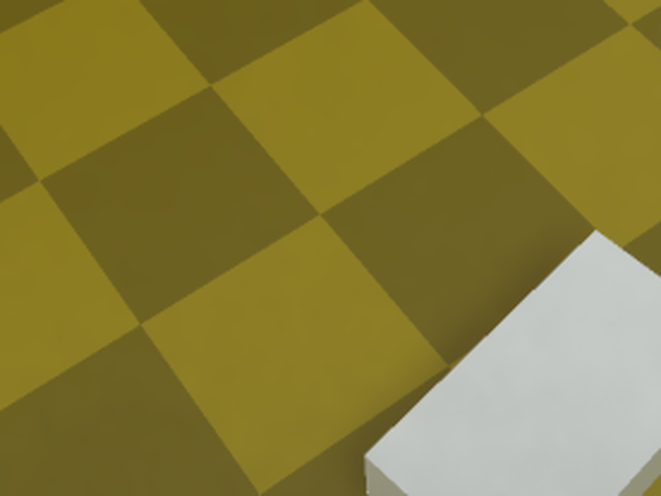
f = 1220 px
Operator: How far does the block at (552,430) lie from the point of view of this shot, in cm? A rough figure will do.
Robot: 24 centimeters.
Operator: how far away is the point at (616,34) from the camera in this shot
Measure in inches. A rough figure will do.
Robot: 13 inches.
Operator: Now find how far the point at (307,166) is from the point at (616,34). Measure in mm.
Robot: 94 millimeters.
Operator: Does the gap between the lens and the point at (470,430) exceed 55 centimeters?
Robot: No.
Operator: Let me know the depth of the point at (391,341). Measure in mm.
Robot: 288 millimeters.
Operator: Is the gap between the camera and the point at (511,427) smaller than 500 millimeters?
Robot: Yes.
